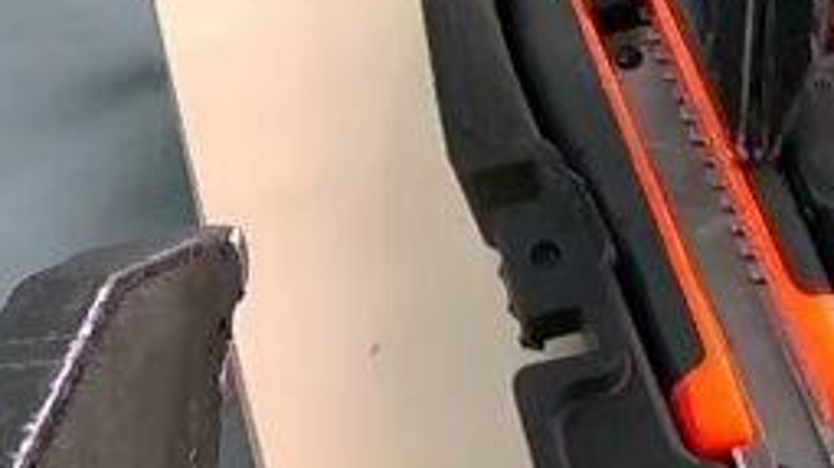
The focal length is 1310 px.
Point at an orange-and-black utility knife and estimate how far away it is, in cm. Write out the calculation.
Pixel: (750, 345)
Opposite edges: (612, 235), (763, 171)
Size in pixels = sqrt((763 - 612)^2 + (235 - 171)^2) = 164 px
Actual size: about 2.7 cm
Distance = focal length * actual size / size in pixels = 1310 * 2.7 / 164 = 21.6 cm
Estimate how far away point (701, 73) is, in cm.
22.3
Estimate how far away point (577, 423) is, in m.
0.185
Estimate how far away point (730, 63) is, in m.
0.204
